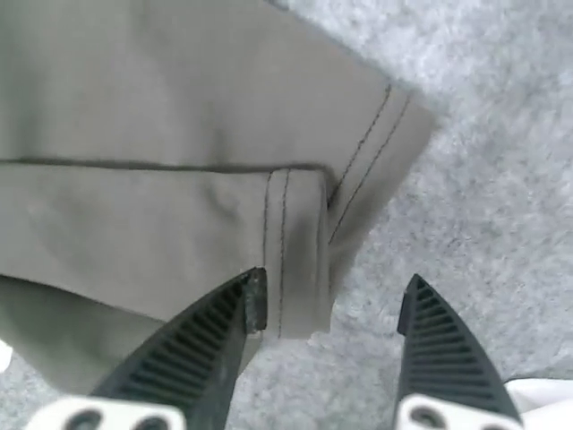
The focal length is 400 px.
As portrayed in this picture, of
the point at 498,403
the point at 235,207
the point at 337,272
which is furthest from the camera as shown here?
the point at 337,272

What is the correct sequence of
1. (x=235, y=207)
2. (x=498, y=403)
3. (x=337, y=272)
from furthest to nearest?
(x=337, y=272)
(x=235, y=207)
(x=498, y=403)

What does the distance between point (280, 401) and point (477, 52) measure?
6.36 inches

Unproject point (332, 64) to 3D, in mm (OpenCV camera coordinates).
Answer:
(13, -53, 141)

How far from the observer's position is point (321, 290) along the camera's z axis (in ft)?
0.526

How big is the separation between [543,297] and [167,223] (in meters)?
0.162

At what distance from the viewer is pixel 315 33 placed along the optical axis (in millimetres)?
137

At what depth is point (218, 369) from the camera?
9.0cm

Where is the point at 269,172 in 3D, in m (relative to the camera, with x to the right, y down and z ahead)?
(-0.009, -0.016, 0.149)

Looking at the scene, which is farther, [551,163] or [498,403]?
[551,163]

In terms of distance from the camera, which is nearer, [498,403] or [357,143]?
[498,403]

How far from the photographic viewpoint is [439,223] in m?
0.162

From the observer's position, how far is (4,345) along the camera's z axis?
15.8cm

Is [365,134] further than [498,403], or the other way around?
[365,134]

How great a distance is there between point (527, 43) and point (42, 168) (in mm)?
175

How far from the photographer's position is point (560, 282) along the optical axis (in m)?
0.177

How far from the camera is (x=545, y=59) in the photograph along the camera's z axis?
147 mm

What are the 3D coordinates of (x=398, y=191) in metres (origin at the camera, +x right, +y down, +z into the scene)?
(0.040, -0.009, 0.157)

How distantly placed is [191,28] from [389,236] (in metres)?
0.105

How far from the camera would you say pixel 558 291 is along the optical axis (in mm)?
178

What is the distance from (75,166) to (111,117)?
0.021 meters

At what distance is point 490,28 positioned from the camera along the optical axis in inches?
5.58
